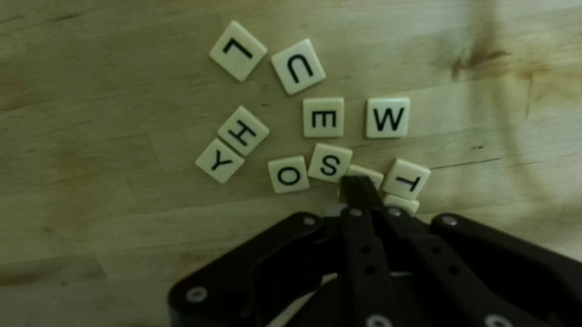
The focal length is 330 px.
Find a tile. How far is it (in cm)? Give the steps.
Pixel: (243, 132)
Opposite edges: (228, 118), (257, 145)
Apparent size = √((257 - 228)² + (145 - 118)²) = 40 px
Actual size ≈ 1.9 cm
Distance from the camera = focal length · actual size / apparent size = 330 · 1.9 / 40 = 15.7 cm
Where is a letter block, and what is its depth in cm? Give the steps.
Pixel: (332, 157)
Opposite edges: (311, 158), (348, 167)
Apparent size = √((348 - 311)² + (167 - 158)²) = 38 px
Actual size ≈ 1.9 cm
Distance from the camera = focal length · actual size / apparent size = 330 · 1.9 / 38 = 16.5 cm
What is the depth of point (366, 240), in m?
0.102
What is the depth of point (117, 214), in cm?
19.3
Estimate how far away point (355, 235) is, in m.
0.105
